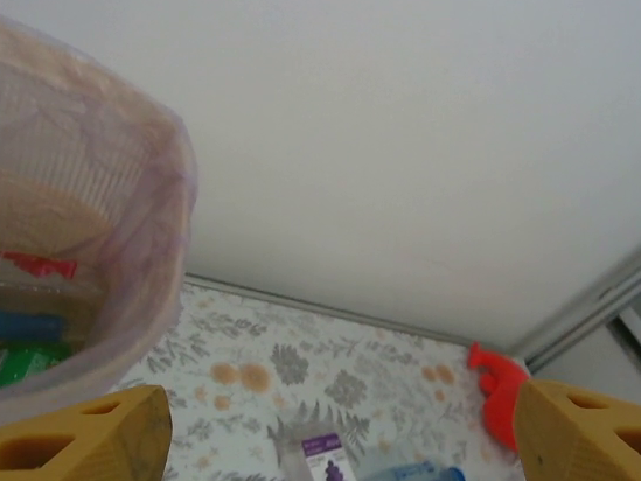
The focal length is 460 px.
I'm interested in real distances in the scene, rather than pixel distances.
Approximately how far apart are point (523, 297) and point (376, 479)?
523 mm

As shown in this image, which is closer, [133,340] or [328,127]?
[133,340]

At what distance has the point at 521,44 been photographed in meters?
0.52

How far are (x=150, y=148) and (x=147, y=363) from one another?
29.6cm

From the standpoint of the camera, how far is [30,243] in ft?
1.25

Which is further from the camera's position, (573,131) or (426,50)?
(573,131)

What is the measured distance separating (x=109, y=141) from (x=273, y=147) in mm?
255

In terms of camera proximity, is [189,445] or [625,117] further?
[625,117]

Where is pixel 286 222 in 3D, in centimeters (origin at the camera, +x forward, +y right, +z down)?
(64.4, -4.7, -2.5)

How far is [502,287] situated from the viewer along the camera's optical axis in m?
0.85

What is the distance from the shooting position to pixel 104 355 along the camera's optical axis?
6.89 inches

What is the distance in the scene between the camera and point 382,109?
0.55 m

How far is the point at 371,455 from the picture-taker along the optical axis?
583 millimetres

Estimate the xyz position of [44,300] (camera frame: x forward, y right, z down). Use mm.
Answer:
(328, -195, 43)

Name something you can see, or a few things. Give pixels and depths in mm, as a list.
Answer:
- red toy (494, 405): 721 mm
- bin (16, 305): 326 mm

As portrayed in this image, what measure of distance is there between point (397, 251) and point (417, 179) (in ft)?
0.46

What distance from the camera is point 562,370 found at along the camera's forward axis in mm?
969

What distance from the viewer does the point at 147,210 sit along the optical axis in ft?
0.94
